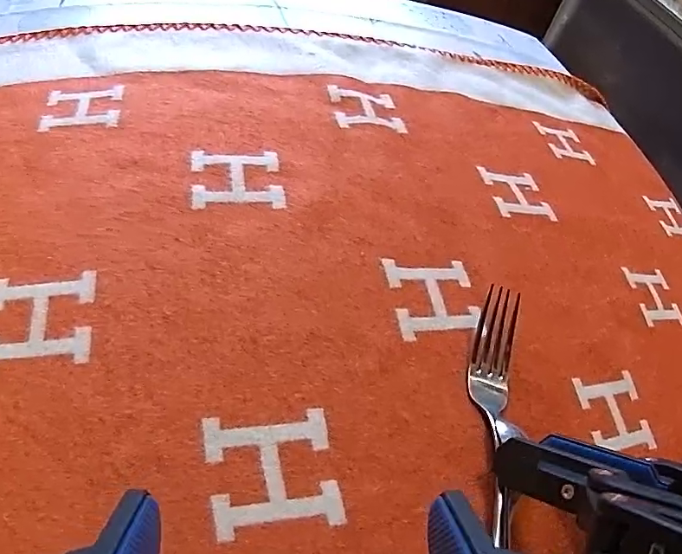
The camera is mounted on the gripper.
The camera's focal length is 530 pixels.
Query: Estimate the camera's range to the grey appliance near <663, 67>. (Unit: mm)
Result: approximately 756 millimetres
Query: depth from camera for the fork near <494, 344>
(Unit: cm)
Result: approximately 23.8 centimetres
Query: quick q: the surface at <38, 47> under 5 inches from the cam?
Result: nope
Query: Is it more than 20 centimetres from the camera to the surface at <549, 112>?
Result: yep
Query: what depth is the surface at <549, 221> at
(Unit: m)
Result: approximately 0.317 metres
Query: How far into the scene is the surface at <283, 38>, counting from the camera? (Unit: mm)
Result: approximately 375 millimetres
